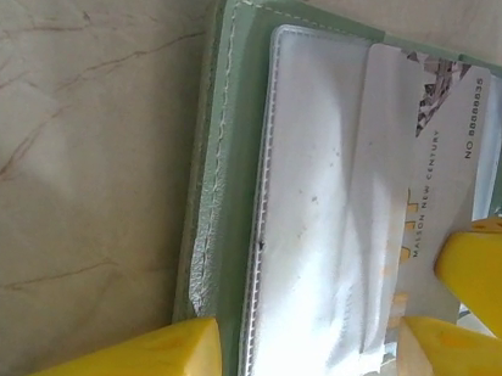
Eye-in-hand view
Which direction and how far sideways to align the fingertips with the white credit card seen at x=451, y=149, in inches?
right by 1.8 inches
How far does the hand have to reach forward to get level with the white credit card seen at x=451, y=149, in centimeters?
6.7 centimeters
